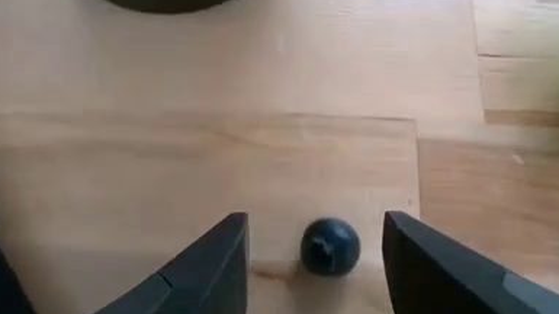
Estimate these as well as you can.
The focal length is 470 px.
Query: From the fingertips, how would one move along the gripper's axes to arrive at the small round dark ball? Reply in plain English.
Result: Move the gripper 0.1 in to the right, 0.3 in down and 0.2 in forward.
